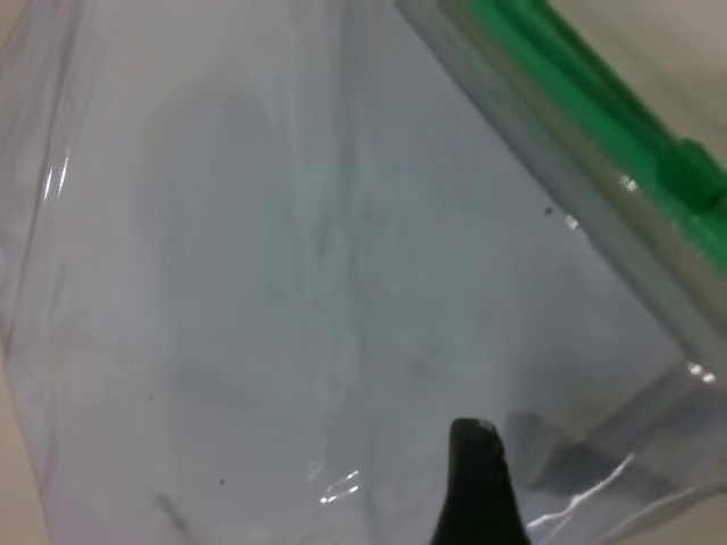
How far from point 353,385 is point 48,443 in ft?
0.472

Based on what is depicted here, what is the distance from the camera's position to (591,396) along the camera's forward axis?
0.144 meters

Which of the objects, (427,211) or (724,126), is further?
(427,211)

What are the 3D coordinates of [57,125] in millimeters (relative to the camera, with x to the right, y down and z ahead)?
(-118, -60, 275)

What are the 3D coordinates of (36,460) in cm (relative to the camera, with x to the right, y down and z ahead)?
(-12.0, 6.8, 26.2)

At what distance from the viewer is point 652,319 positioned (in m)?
0.141

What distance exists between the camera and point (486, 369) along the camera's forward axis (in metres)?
0.157

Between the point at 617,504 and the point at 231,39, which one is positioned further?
the point at 231,39

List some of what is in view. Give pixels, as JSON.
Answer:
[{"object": "zipper", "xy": [569, 92]}]

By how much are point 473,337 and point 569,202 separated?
1.46 inches

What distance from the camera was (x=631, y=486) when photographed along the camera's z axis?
0.462ft

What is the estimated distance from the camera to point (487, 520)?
0.303ft

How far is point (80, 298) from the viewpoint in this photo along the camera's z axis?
254 mm

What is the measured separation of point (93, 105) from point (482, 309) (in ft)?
0.588

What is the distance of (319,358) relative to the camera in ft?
0.607

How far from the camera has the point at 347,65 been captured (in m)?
0.189

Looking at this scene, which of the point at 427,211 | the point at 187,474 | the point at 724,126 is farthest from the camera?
the point at 187,474

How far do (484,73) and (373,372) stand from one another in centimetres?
7.8
